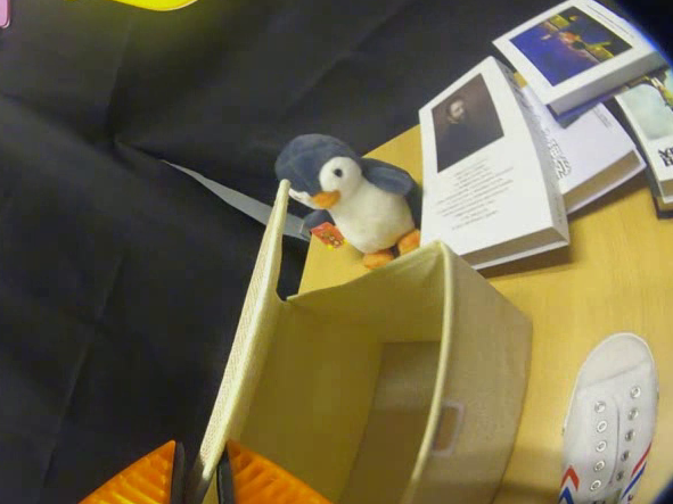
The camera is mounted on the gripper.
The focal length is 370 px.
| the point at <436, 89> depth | 602 mm |
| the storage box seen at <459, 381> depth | 191 mm |
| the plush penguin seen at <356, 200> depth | 461 mm |
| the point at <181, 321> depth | 892 mm |
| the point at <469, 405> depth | 196 mm |
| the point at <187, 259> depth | 942 mm |
